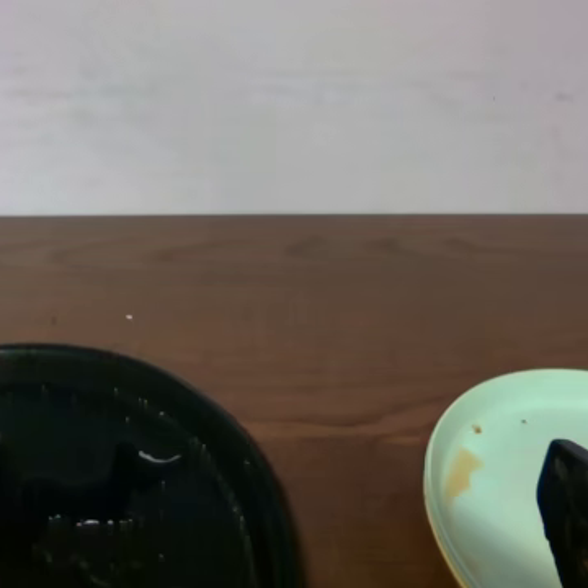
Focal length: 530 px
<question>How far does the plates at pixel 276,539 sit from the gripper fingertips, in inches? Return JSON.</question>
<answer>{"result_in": 7.1}</answer>
